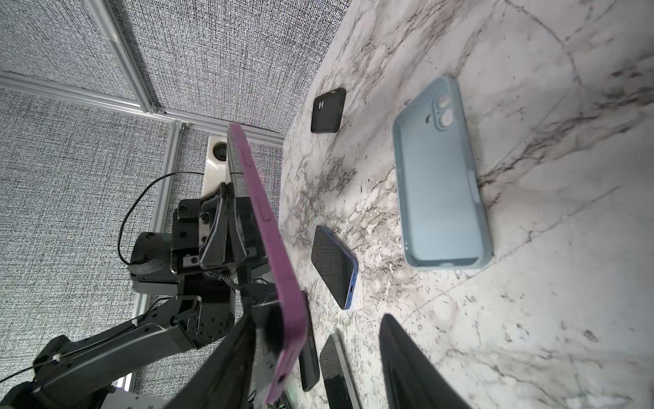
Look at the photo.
How long is the pale blue rubbery case from one end to the other (cm)? Number only.

15.5

What's the distance to the purple phone at [289, 294] from the camera position (cm)? Number only.

7.2

How far off is the pale blue rubbery case from whoever took this picture (cm)? Number only.

18.4

